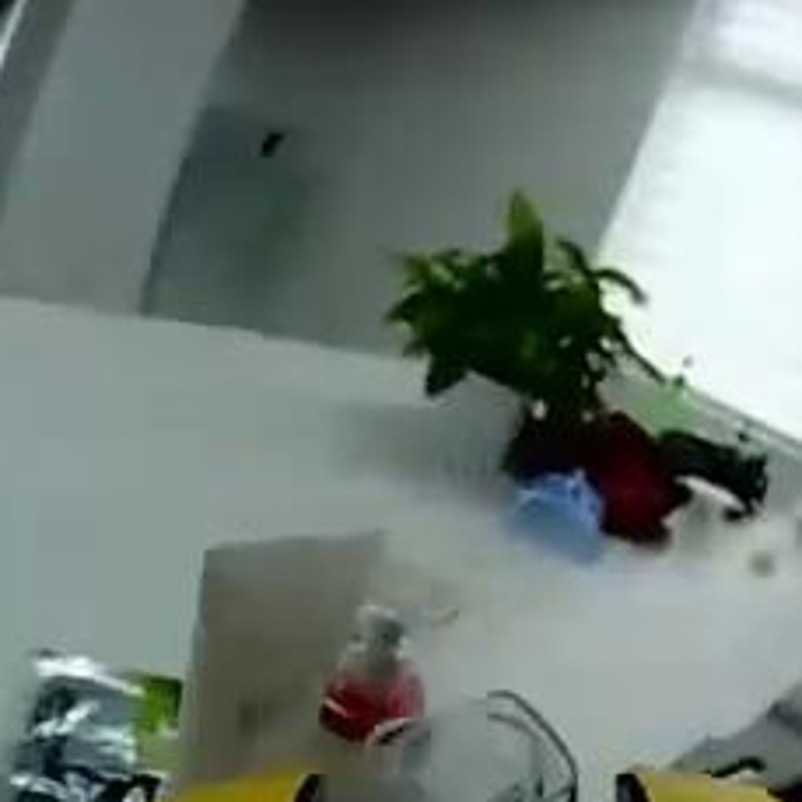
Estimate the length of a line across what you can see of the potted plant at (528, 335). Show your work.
True size ≈ 31.8 cm
Endpoints: (442, 253), (601, 405)
Size in pixels = √((601 - 442)² + (405 - 253)²) = 220 px
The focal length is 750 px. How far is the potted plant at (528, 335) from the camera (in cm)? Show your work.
Distance from the camera = focal length · true size / size in pixels = 750 · 31.8 / 220 = 108.4 cm
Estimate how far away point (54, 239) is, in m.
2.38
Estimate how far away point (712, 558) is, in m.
1.06
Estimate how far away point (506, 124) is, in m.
2.51
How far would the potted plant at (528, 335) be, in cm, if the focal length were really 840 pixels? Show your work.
Distance from the camera = focal length · true size / size in pixels = 840 · 31.8 / 220 = 121.4 cm
